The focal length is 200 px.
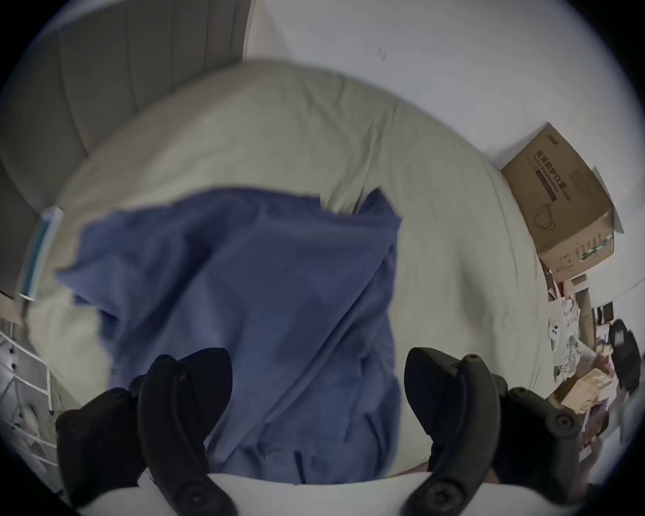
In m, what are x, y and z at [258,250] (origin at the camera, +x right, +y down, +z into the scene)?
(-0.064, -0.008, 0.195)

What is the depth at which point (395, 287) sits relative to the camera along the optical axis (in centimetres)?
23.9

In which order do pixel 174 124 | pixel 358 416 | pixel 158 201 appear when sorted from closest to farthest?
pixel 358 416, pixel 158 201, pixel 174 124

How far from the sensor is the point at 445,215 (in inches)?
13.54

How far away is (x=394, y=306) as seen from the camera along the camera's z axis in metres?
0.227

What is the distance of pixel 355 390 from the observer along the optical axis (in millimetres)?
174

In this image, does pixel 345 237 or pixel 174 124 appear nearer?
pixel 345 237

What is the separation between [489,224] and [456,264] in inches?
10.40

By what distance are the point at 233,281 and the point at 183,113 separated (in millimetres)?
402

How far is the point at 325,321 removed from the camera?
0.635ft

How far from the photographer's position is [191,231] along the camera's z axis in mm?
192

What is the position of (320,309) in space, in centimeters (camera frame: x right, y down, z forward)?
(-0.2, 5.1, 19.4)

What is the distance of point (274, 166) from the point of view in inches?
10.59

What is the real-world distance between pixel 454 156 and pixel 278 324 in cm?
72.7

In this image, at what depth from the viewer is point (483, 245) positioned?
358 mm

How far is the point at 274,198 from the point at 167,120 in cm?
32.6

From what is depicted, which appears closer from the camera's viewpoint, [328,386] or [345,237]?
[328,386]

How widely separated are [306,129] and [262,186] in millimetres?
182

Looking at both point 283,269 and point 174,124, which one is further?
point 174,124

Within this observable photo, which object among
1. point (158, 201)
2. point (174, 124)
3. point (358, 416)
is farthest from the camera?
point (174, 124)

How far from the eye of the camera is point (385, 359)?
0.639ft

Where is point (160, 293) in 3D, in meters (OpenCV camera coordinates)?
(-0.162, 0.035, 0.157)

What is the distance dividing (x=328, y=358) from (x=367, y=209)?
0.201m
